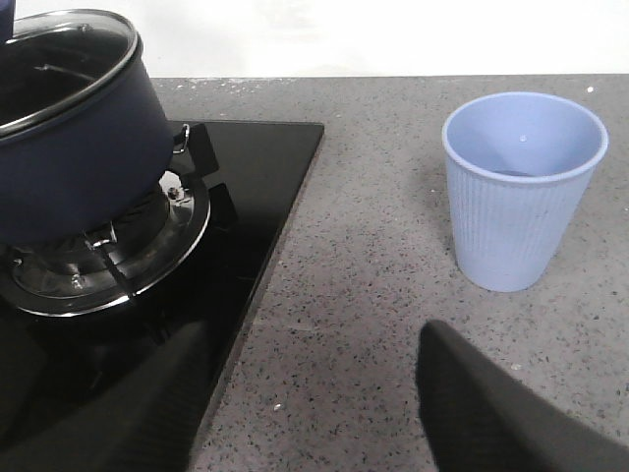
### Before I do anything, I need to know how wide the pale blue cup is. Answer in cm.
About 7.7 centimetres, judging by the image.

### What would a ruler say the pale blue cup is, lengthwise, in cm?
About 11.6 centimetres.

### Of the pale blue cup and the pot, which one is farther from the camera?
The pot sits farther back.

